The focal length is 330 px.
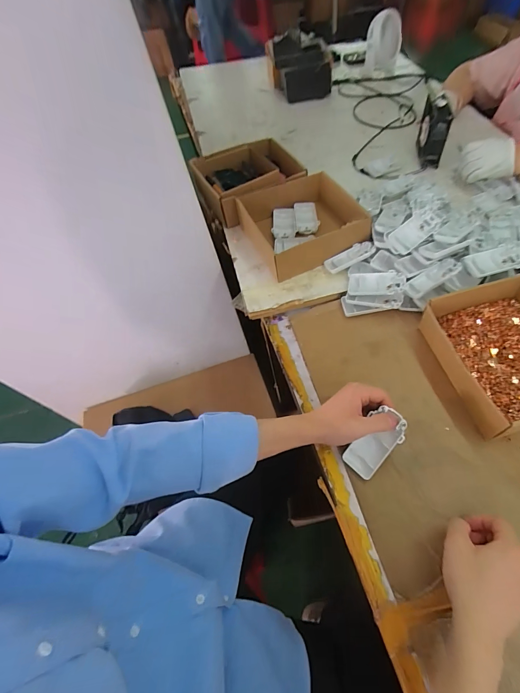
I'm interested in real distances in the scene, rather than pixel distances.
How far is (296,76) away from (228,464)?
1013 mm

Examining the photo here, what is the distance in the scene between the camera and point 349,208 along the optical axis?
66.0cm

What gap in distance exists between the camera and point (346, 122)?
0.901 m

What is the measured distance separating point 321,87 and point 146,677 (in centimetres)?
125.3

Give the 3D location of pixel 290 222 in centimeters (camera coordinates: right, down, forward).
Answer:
(7.3, -26.1, 68.4)

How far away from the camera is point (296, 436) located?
1.411ft

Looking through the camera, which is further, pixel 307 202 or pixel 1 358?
pixel 1 358

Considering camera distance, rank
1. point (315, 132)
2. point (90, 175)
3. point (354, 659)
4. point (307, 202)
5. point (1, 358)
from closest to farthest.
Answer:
1. point (354, 659)
2. point (90, 175)
3. point (307, 202)
4. point (1, 358)
5. point (315, 132)

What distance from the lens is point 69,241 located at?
70.4 cm

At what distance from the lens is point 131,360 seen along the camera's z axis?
888 mm

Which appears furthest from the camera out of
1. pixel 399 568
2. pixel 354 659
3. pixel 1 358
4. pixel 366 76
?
pixel 366 76

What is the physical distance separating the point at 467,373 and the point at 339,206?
0.435 m

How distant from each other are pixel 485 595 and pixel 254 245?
59.5cm

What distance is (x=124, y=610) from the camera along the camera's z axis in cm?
41.8

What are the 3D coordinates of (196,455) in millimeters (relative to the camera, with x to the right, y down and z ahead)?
(-66, 123, 392)

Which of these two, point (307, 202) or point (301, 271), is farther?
point (307, 202)

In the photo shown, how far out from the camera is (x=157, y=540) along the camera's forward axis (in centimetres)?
52.6

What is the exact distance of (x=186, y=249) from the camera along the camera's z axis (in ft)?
2.292

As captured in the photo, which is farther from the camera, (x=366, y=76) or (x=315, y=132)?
(x=366, y=76)

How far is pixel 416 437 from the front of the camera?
43.9 centimetres

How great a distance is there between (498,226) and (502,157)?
0.506 ft

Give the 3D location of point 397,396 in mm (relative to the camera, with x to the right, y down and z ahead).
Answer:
(212, 74, 471)

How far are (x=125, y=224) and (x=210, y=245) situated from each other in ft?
0.521
